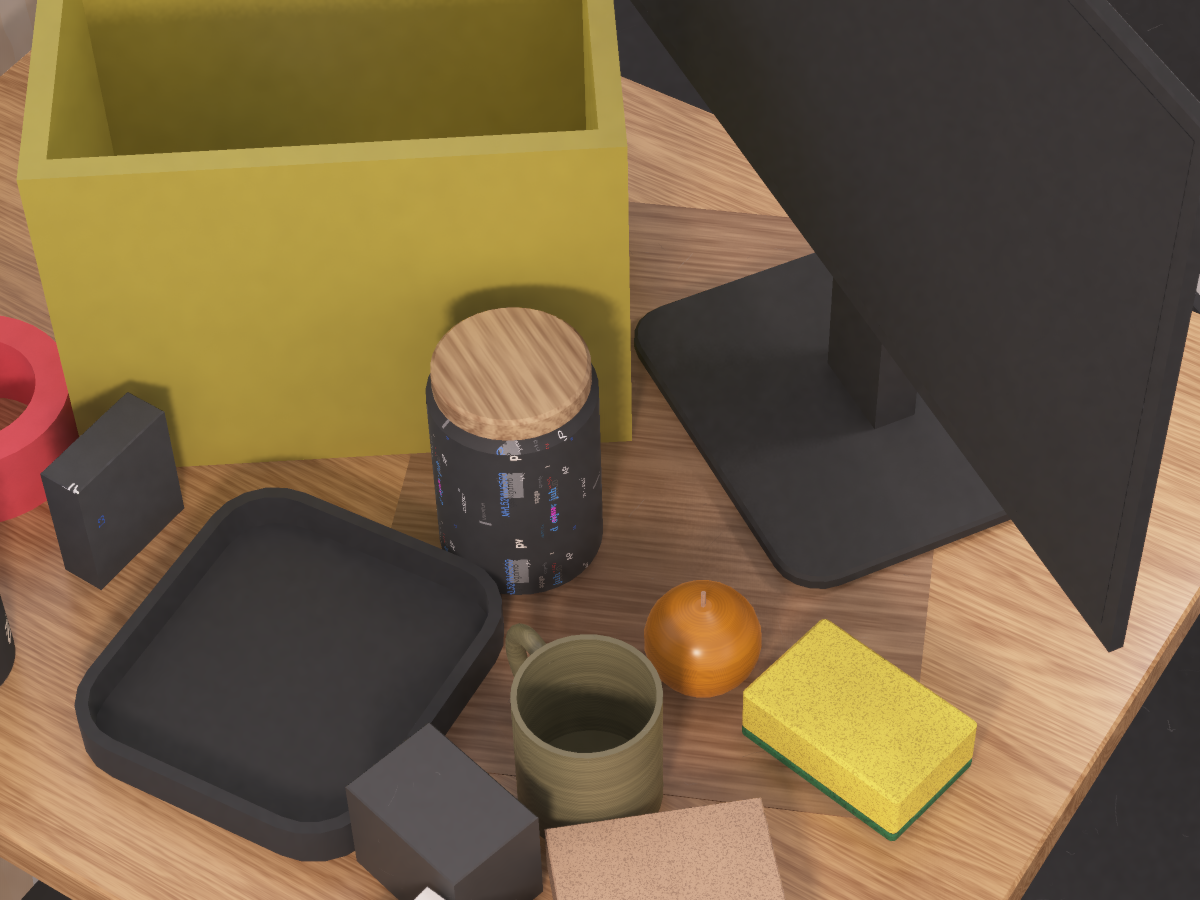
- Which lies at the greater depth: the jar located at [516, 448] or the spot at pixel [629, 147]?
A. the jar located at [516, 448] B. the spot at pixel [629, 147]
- B. the spot at pixel [629, 147]
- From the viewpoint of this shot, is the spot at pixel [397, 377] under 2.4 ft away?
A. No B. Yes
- A. No
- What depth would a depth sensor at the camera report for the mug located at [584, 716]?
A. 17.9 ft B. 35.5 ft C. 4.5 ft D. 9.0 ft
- C. 4.5 ft
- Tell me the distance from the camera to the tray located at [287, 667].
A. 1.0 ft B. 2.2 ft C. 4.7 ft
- C. 4.7 ft
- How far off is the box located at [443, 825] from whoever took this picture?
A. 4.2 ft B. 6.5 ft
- A. 4.2 ft
